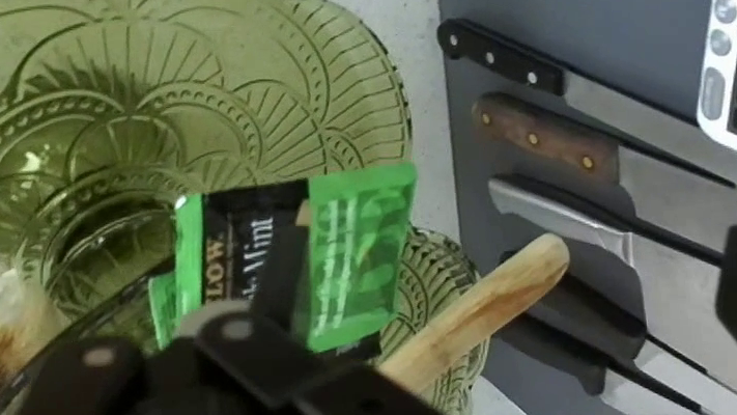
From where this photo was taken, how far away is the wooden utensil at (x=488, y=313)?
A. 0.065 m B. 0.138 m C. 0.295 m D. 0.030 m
C
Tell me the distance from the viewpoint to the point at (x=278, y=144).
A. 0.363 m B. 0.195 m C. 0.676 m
A
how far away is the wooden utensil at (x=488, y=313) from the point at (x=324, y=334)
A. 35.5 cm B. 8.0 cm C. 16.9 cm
B
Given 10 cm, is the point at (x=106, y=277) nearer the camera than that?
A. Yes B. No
B
